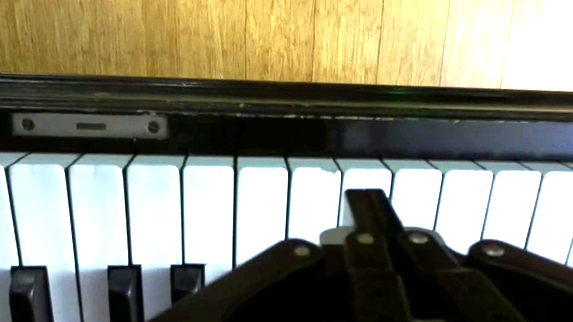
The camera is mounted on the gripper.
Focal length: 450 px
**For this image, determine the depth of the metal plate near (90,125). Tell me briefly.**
The metal plate near (90,125) lies at roughly 0.204 meters from the camera.

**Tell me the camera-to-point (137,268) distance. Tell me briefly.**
Along the camera's viewing axis, point (137,268) is 0.205 meters out.

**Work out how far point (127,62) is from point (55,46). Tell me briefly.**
The distance separating point (127,62) and point (55,46) is roughly 0.132 meters.

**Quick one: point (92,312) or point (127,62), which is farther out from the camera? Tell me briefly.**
When point (127,62) and point (92,312) are compared by camera distance, the farther is point (127,62).

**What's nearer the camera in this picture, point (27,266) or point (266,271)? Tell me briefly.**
Of point (266,271) and point (27,266), the one nearer the lens is point (266,271).

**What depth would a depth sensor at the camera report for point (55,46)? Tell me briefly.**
Seen from the camera, point (55,46) lies at a depth of 0.848 meters.

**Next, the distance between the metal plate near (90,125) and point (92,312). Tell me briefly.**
The Euclidean distance from the metal plate near (90,125) to point (92,312) measures 0.088 meters.

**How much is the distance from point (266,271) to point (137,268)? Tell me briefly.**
Straight-line distance, point (266,271) to point (137,268): 0.116 meters.

